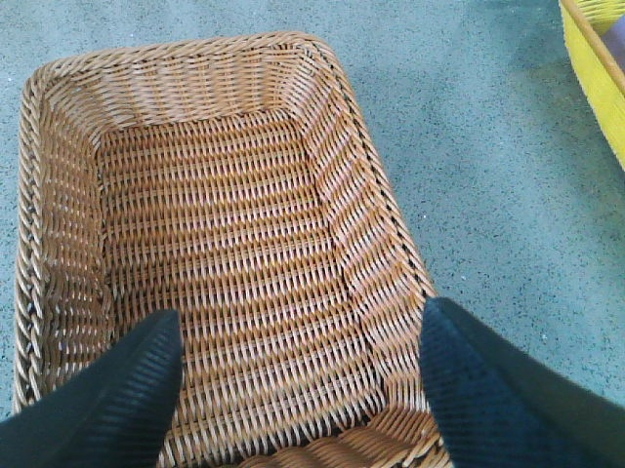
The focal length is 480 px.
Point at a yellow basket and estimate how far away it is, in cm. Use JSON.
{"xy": [600, 82], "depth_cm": 44.1}
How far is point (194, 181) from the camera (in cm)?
39.1
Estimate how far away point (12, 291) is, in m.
0.35
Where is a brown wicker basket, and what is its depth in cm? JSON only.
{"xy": [202, 179], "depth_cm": 39.2}
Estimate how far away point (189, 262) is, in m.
0.36
